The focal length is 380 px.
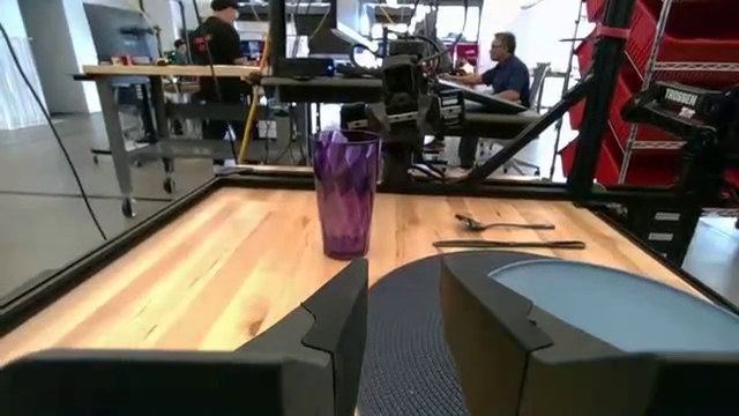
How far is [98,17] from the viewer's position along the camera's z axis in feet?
10.85

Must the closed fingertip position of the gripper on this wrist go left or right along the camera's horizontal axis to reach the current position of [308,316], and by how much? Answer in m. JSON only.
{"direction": "left", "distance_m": 0.022}

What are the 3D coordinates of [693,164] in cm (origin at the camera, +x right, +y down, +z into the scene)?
(60.8, -8.8, 70.0)

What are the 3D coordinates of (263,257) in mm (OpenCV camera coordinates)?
(-145, 61, 498)

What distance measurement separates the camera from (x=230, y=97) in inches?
118.08

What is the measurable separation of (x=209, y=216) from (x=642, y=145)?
1.94 m

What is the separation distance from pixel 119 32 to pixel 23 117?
222.9cm

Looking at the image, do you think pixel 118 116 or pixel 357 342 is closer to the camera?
pixel 357 342

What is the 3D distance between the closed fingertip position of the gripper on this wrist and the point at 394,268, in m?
0.37

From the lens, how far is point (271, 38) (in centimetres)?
103.7

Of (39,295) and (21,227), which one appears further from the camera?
(21,227)

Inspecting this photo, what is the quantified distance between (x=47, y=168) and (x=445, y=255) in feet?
14.47

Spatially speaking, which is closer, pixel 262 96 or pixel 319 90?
pixel 319 90

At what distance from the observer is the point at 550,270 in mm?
453

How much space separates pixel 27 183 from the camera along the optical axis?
3120 mm

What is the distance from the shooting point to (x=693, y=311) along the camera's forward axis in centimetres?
38.7

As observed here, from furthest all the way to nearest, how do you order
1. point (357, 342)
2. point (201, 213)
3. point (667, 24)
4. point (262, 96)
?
1. point (667, 24)
2. point (262, 96)
3. point (201, 213)
4. point (357, 342)

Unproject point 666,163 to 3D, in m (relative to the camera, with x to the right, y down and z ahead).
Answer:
(1.427, -0.232, 1.793)

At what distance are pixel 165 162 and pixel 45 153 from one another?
1.90 metres

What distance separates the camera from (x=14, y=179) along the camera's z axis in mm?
3171

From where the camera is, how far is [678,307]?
395 millimetres

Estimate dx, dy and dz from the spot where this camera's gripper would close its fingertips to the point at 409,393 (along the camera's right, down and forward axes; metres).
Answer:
(0.019, 0.123, 0.181)

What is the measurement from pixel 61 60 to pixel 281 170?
18.891 feet

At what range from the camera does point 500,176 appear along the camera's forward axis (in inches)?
32.84

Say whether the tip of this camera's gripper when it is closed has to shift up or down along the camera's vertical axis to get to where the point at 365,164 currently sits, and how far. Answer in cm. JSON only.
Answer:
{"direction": "up", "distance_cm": 7.5}

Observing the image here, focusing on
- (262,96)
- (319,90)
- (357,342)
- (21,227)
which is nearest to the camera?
(357,342)

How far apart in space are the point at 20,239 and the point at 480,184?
9.124ft
